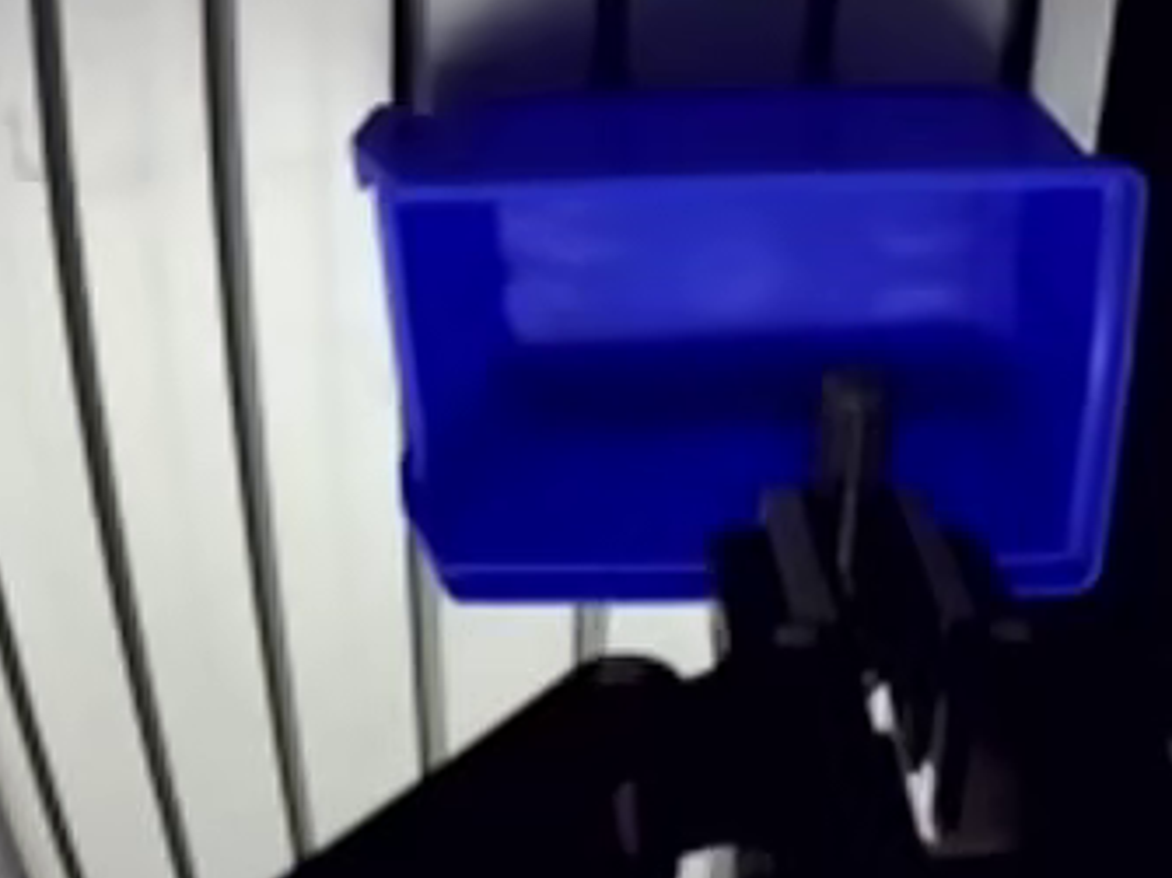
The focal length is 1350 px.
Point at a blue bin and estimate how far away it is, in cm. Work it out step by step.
Location: (666, 246)
Edge pixels: (400, 346), (1128, 346)
Size in pixels = 1128 - 400 = 728 px
Real size ≈ 16.9 cm
Distance = focal length × real size / size in pixels = 1350 × 16.9 / 728 = 31.3 cm
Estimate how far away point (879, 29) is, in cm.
31.4
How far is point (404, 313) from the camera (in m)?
0.32
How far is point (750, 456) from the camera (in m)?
0.34
